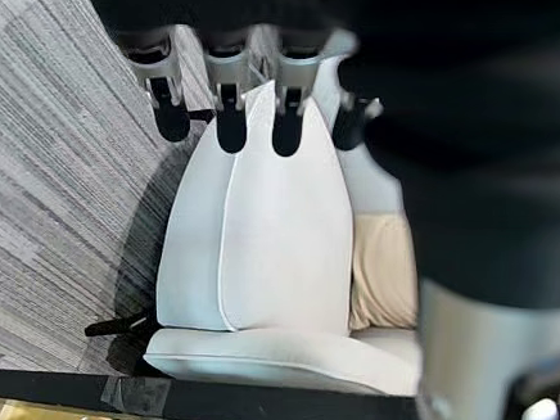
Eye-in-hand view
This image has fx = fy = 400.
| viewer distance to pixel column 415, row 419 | 6.5 inches |
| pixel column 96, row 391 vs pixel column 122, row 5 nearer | Pixel column 122, row 5 |
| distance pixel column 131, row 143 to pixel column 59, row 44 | 8.4 inches |
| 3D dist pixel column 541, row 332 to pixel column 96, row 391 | 10.9 inches |
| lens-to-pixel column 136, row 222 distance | 32.1 inches |
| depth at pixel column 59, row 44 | 28.4 inches |
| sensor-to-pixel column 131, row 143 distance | 32.9 inches |
